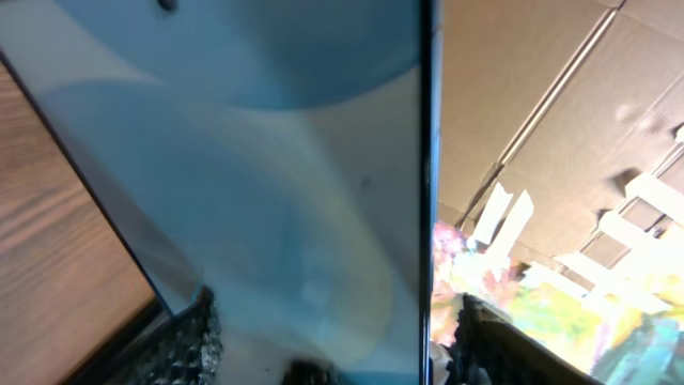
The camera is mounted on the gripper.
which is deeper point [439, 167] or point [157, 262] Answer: Point [439, 167] is deeper.
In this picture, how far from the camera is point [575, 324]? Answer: Close to 103.7 cm.
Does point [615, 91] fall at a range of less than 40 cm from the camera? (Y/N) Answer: N
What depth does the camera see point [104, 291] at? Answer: Somewhere near 27.7 cm.
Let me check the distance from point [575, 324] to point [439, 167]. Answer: I get 65.1 cm.
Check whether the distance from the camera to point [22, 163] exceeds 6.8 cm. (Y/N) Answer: Y
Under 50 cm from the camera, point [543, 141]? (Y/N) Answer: N
